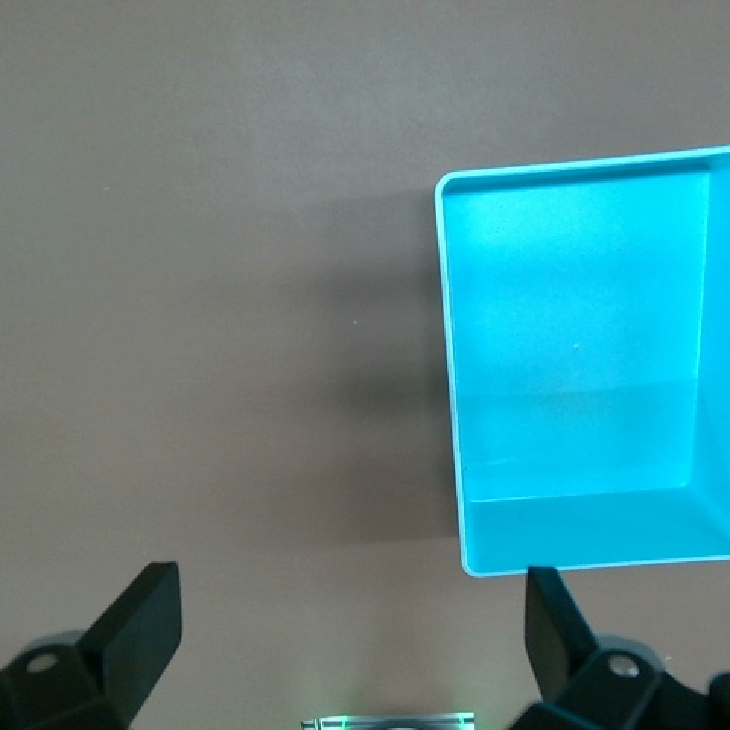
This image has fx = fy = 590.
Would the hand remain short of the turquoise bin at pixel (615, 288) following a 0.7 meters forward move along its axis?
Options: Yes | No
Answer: No
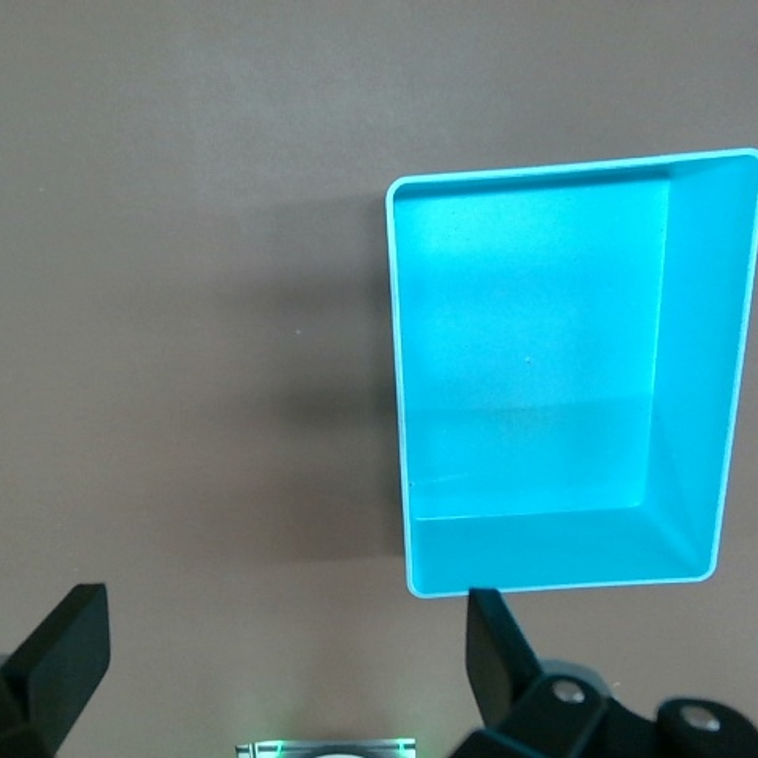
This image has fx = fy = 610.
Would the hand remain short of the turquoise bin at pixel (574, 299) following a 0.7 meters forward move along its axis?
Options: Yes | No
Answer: No
